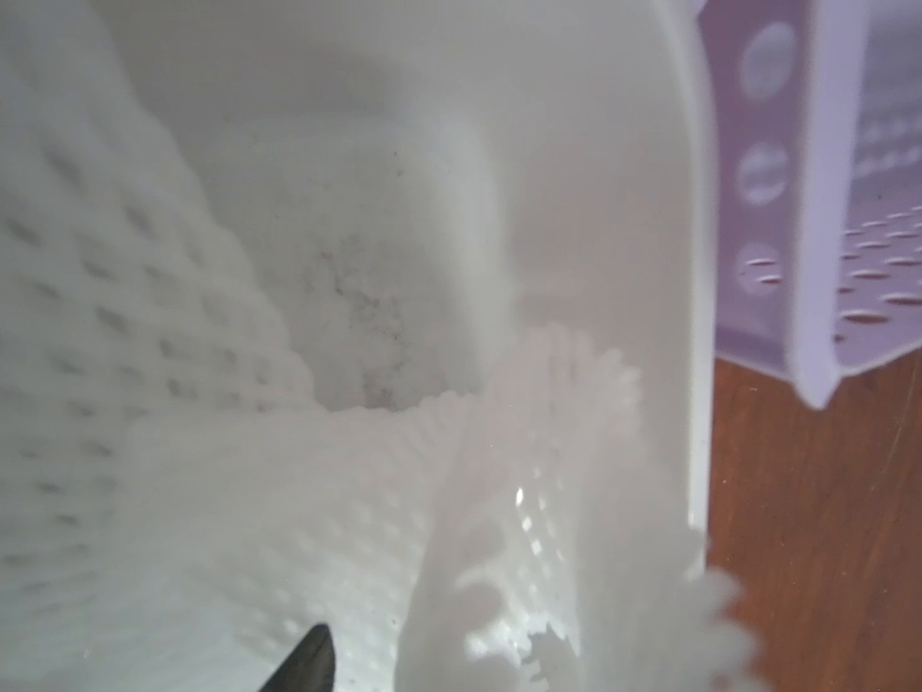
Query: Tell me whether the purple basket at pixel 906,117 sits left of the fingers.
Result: Nope.
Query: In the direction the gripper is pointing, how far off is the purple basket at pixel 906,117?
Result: Something like 13.7 cm.
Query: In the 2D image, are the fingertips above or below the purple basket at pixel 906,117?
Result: The fingertips appear below the purple basket at pixel 906,117 in the 2D image.
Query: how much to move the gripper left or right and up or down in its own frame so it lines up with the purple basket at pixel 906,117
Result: Go 17.2 cm right and 10.3 cm up.
